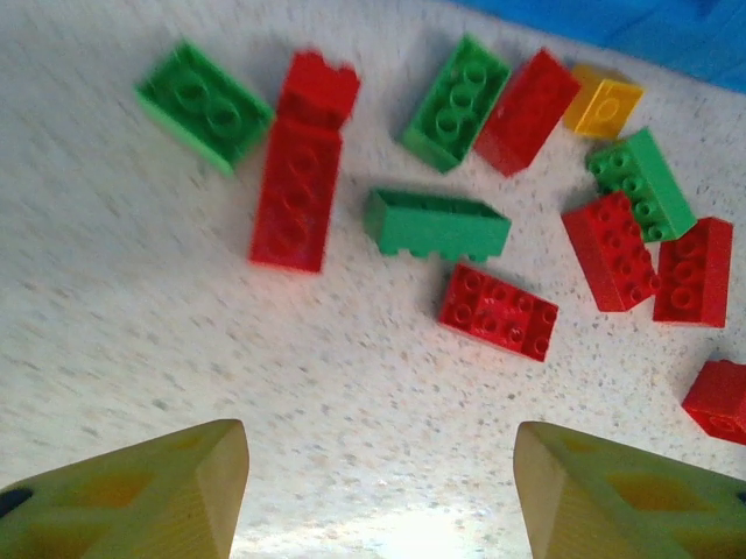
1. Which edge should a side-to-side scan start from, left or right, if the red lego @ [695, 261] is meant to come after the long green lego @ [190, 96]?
left
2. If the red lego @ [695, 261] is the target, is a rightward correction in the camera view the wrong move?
no
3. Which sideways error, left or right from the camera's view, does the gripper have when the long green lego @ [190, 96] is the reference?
right
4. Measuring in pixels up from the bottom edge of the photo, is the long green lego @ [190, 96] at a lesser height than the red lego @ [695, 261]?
no
